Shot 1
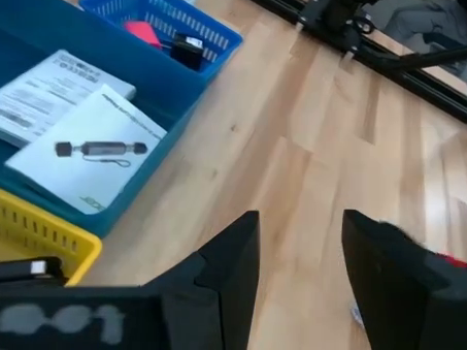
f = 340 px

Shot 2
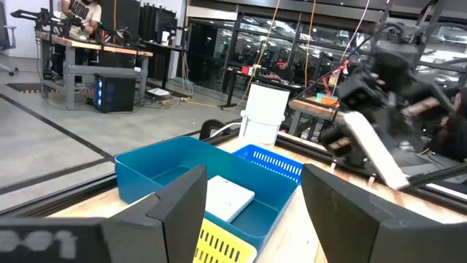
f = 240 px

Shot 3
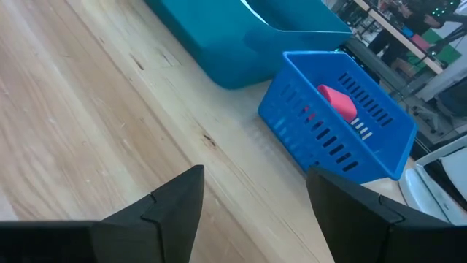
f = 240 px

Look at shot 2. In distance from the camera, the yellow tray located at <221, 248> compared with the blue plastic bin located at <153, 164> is closer.
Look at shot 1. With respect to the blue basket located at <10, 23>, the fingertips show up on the right side of the frame.
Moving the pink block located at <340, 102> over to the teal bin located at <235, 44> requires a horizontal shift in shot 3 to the left.
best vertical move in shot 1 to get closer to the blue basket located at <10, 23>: up
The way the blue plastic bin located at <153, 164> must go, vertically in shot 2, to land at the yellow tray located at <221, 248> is down.
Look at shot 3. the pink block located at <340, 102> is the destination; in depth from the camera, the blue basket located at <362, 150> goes farther
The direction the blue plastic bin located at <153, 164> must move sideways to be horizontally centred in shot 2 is right.
